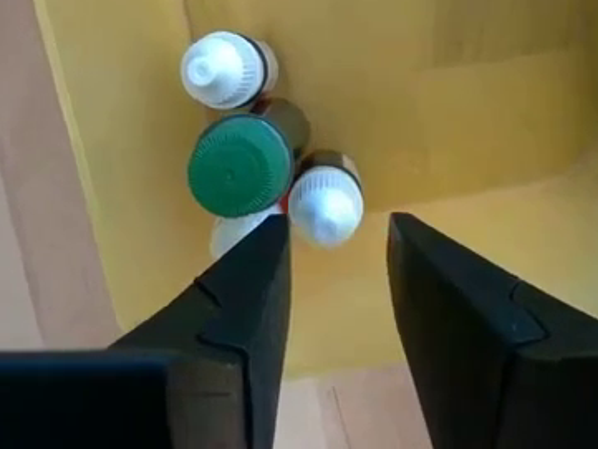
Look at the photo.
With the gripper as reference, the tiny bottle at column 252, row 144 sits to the left.
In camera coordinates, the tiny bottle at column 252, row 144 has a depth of 96 millimetres.
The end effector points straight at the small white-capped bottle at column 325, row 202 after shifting 5 millimetres left and 5 millimetres up.
